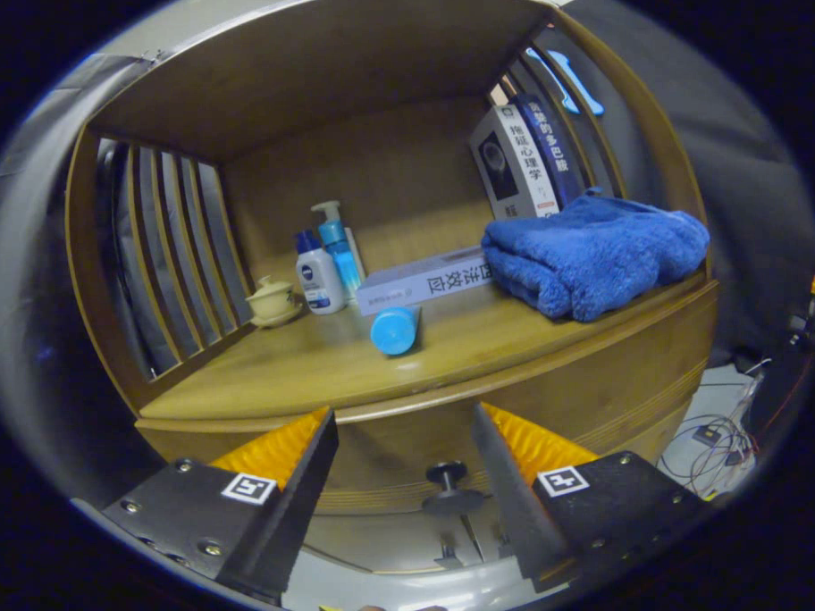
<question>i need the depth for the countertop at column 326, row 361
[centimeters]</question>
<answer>22.0 centimeters</answer>
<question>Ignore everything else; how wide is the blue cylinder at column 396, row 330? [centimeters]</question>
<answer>3.1 centimeters</answer>
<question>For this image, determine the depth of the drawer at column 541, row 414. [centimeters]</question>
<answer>14.8 centimeters</answer>
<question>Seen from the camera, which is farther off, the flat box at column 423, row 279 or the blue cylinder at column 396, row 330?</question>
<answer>The flat box</answer>
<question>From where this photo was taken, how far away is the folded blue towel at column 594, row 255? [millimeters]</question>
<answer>145 millimeters</answer>
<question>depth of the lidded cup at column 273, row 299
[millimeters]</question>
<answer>400 millimeters</answer>
